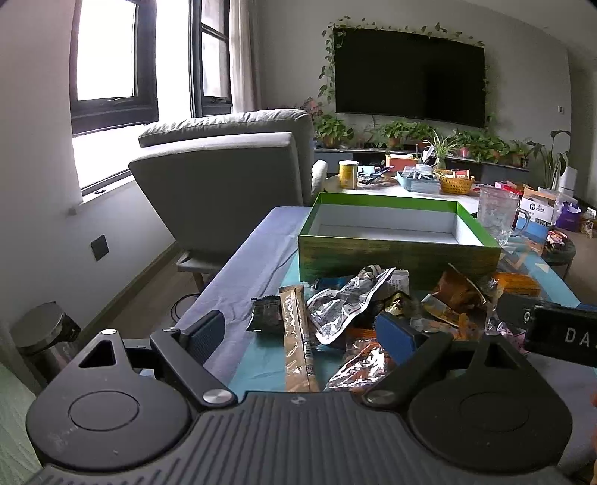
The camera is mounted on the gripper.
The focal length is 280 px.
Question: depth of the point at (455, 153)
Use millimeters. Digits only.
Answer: 2378

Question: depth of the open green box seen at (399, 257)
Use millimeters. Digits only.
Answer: 333

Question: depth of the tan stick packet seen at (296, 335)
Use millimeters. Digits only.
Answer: 268

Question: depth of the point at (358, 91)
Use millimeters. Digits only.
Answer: 2352

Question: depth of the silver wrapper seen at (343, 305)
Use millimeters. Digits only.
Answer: 281

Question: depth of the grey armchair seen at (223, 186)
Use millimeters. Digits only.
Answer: 813

